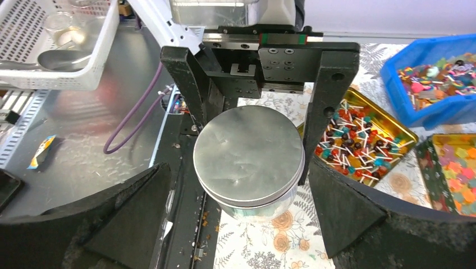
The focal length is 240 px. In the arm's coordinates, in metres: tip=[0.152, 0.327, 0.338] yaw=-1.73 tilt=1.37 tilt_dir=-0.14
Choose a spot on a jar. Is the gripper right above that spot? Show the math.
Jar: at (248, 151)
Spot straight below the gripper: (241, 179)
Error right in the image ≈ 0.006 m
Error up in the image ≈ 0.021 m
Image right, in the arm's axes = (cos(yaw), sin(yaw)) = (cos(-1.73), sin(-1.73)) = (-0.159, -0.987)
Image up, in the arm's axes = (-sin(yaw), cos(yaw)) = (0.987, -0.159)
Move = error right × image right + error up × image up = 0.006 × (-0.159, -0.987) + 0.021 × (0.987, -0.159) = (0.020, -0.009) m
New position = tip + move = (0.152, 0.327) + (0.020, -0.009) = (0.172, 0.318) m
Distance to move = √(0.020² + (-0.009)²) = 0.022 m
Lined up (within 0.02 m)? 0.022 ≥ 0.02, so no
